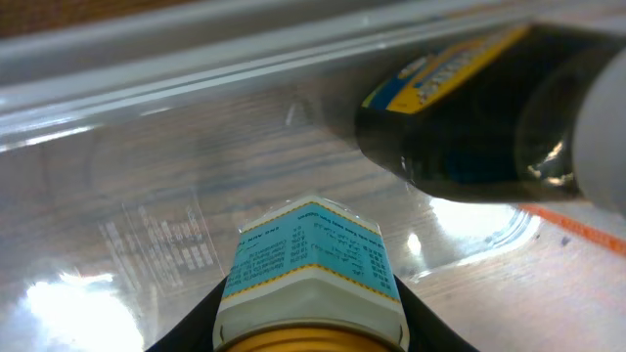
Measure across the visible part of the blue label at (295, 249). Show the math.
Actual size ≈ 3.8 cm
Opposite edges: (237, 249), (385, 251)
Size in pixels = sqrt((385 - 237)^2 + (251 - 249)^2) = 148 px
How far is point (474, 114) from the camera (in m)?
0.07
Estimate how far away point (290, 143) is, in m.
0.14
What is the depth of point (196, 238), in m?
0.14
